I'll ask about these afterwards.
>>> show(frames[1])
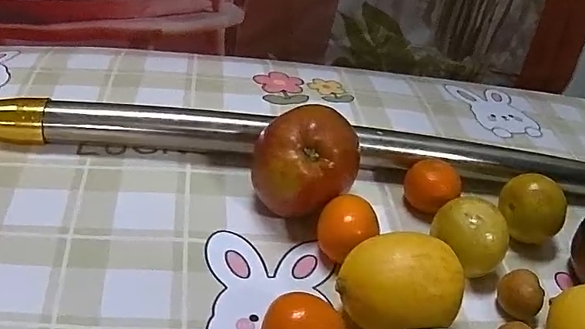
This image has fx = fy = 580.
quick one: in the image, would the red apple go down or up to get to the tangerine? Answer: Down.
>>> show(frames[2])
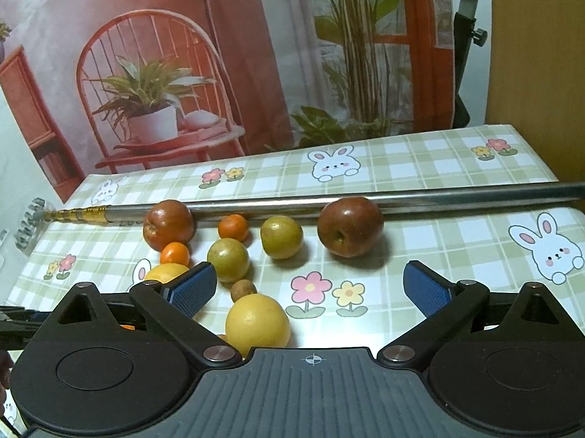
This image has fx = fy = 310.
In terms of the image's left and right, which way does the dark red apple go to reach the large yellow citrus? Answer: Left.
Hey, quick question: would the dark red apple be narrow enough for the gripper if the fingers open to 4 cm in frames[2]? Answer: Nope.
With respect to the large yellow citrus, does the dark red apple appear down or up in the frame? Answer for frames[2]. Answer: Up.
